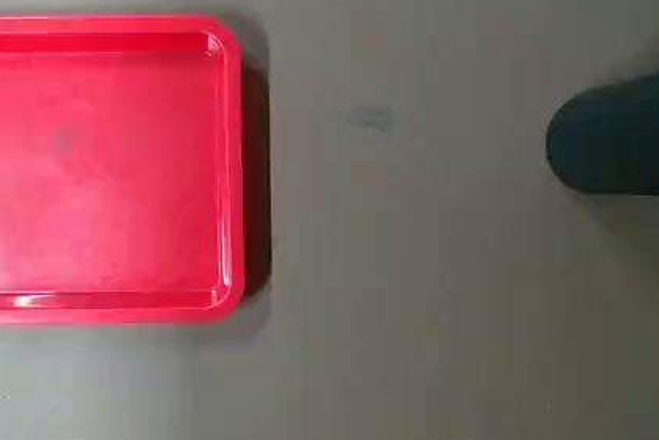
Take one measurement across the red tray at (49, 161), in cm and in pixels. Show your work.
Actual size ~ 26.2 cm
Edge pixels: (44, 18), (49, 323)
Size in pixels = sqrt((49 - 44)**2 + (323 - 18)**2) = 305 px
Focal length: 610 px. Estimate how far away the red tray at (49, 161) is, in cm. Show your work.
Distance = focal length * actual size / size in pixels = 610 * 26.2 / 305 = 52.4 cm
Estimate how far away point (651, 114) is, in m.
0.401
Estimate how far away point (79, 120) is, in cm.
54.9
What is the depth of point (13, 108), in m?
0.547
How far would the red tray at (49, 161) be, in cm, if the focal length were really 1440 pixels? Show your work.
Distance = focal length * actual size / size in pixels = 1440 * 26.2 / 305 = 123.7 cm
